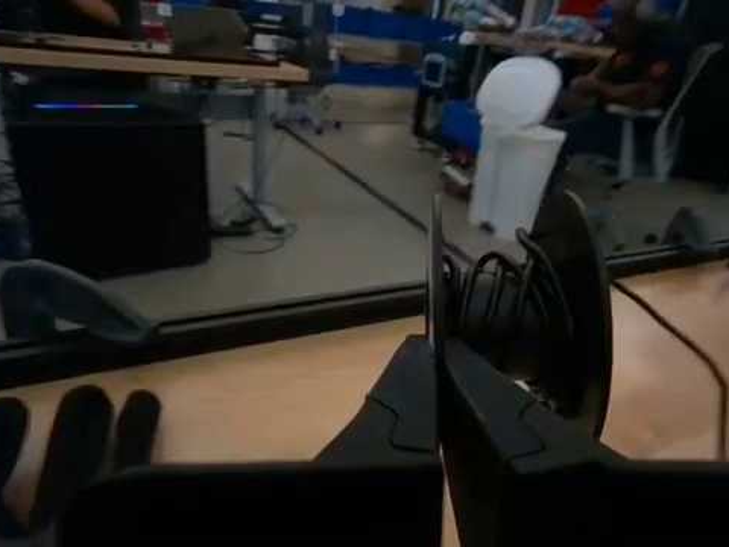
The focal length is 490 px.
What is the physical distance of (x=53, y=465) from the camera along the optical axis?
0.643 ft

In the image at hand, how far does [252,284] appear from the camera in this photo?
1.92 metres

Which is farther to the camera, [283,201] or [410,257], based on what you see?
[283,201]

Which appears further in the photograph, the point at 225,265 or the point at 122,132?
the point at 225,265

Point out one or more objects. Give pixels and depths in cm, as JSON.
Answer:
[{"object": "disc", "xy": [576, 306], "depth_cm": 12.9}]

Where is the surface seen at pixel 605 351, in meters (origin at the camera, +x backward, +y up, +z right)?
(-0.118, -0.019, 0.060)

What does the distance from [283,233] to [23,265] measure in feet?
7.01

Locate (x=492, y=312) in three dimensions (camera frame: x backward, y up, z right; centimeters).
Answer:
(-13.4, -1.1, 3.6)

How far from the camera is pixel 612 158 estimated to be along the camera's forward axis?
282.7 cm

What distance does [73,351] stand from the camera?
0.880ft

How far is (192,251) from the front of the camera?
1.98 meters

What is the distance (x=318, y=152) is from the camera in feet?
12.63

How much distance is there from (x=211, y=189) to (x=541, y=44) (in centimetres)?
228.6

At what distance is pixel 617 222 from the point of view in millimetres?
2874

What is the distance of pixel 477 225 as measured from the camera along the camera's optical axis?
9.440ft

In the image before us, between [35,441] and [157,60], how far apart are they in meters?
1.96

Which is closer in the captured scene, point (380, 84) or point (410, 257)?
point (410, 257)

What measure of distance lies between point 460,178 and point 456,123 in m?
0.38
